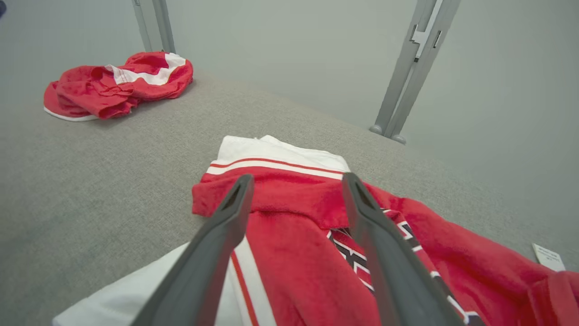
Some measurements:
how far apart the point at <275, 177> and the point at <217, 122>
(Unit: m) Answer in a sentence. Between the point at <275, 177> and the point at <217, 122>, the distance is 0.188 metres.
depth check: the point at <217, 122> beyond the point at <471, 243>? yes
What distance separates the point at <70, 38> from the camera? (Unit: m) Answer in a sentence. The distance between the camera and the point at <70, 38> comes out to 0.741 metres.
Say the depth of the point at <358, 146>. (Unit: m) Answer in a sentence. The camera sees the point at <358, 146> at a depth of 0.326 metres.
